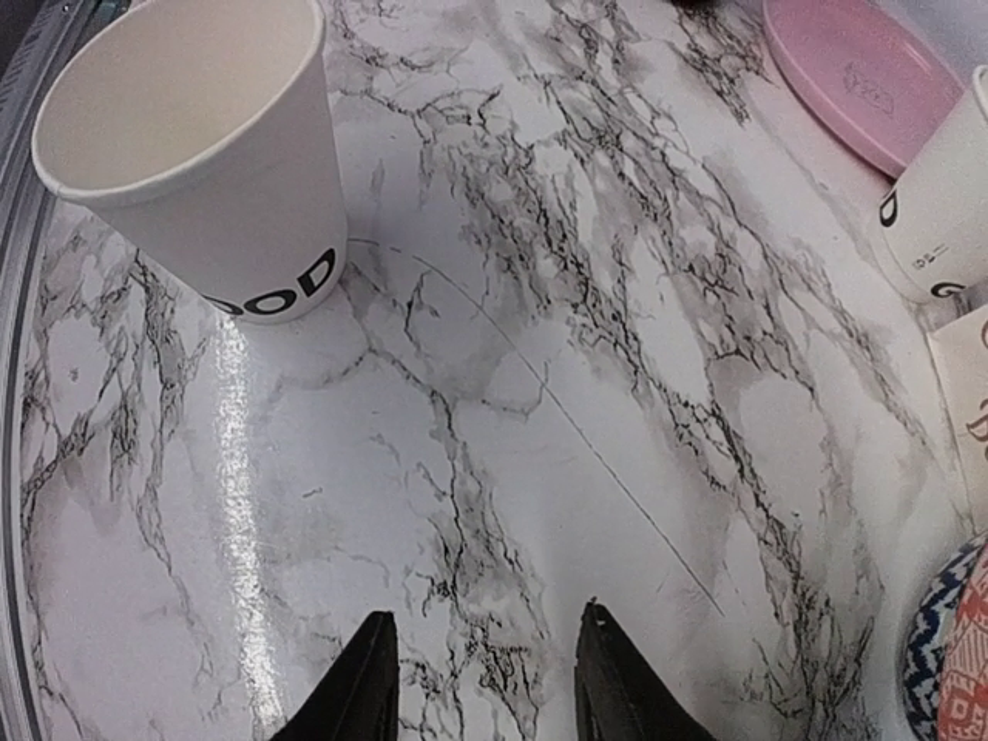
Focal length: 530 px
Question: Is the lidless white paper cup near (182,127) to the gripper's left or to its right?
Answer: Left.

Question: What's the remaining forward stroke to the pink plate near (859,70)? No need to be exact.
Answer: 27 centimeters.

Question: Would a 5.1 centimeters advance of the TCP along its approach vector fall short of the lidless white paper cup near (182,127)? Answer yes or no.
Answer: Yes.

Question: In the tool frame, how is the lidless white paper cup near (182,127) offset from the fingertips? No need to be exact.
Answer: Left: 10 centimeters, up: 10 centimeters, forward: 10 centimeters.

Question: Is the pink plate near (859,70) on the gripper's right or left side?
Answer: Right.

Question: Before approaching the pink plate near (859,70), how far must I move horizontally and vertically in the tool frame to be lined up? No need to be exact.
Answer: Right: 27 centimeters, up: 16 centimeters.

